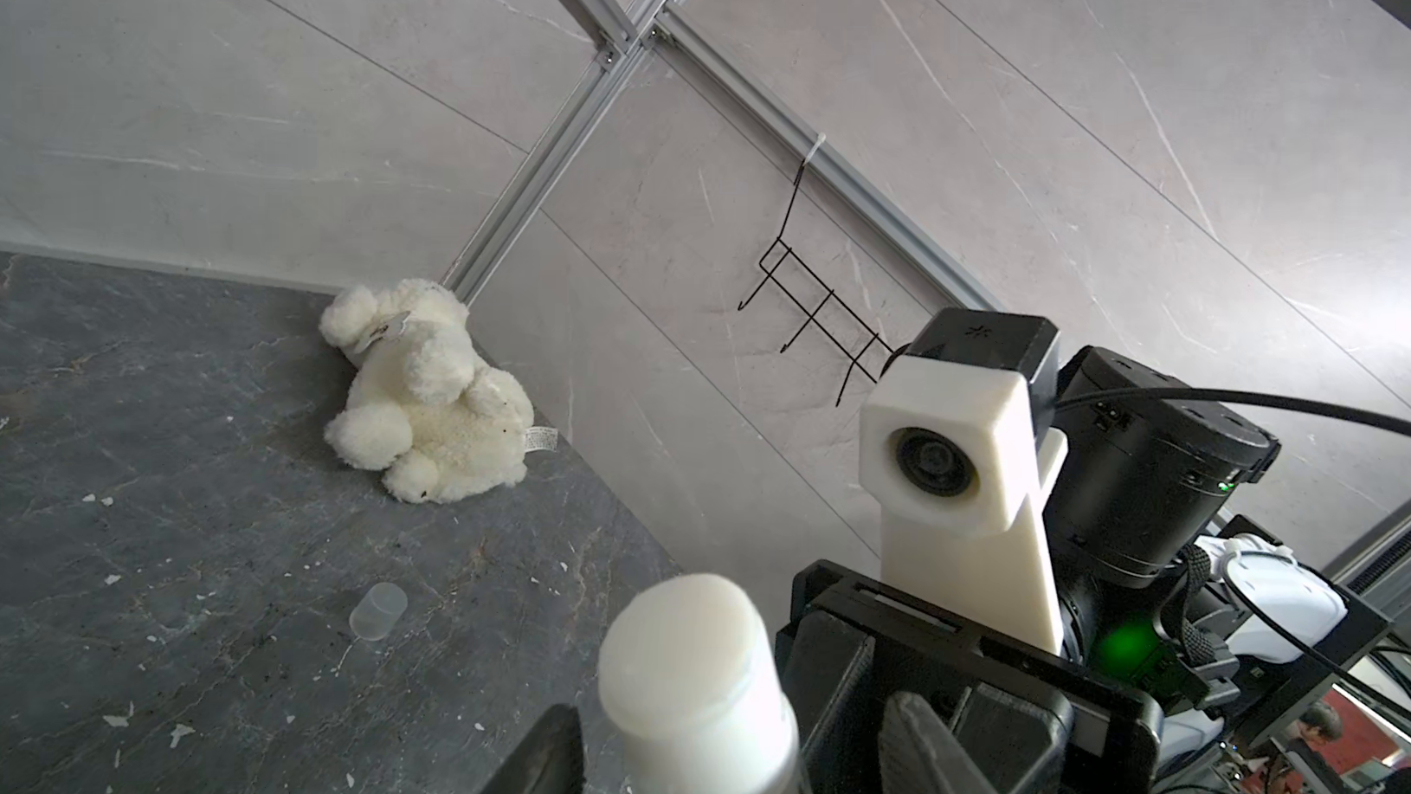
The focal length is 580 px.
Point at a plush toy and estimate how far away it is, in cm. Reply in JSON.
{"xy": [438, 415], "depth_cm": 48.7}
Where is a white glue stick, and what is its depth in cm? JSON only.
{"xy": [698, 706], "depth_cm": 7.1}
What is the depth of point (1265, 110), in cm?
61.4
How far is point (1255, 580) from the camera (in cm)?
31.5
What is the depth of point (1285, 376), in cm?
62.6
